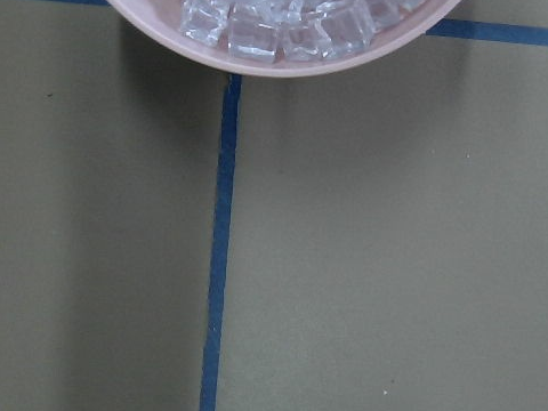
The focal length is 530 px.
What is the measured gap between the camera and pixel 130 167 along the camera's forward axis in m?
0.338

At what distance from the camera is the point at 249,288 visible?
341 millimetres

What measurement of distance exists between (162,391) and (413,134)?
0.232m

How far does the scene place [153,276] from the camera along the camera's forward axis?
1.132 feet

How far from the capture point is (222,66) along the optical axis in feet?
0.761

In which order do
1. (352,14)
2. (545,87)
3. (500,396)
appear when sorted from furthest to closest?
(500,396) > (545,87) > (352,14)

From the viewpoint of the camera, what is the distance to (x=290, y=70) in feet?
0.741

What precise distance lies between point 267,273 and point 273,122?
0.314 feet

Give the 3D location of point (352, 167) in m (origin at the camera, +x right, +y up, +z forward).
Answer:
(0.049, 0.024, 0.327)

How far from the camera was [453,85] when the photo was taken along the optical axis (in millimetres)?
316

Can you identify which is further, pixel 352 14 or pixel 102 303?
pixel 102 303

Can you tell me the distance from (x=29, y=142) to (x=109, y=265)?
91 millimetres

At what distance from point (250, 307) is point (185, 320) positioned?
0.043m

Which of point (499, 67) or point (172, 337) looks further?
point (172, 337)

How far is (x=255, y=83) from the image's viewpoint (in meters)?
0.325

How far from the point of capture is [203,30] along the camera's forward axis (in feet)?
0.861

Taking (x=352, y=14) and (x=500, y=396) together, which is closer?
(x=352, y=14)

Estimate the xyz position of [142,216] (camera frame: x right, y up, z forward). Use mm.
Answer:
(-83, -7, 341)

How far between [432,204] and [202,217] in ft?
0.476

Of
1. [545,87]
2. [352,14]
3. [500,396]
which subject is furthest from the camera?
[500,396]

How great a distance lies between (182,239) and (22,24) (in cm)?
16.3

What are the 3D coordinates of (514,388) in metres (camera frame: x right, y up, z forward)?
(0.157, -0.120, 0.336)

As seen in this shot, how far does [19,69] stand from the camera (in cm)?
33.6
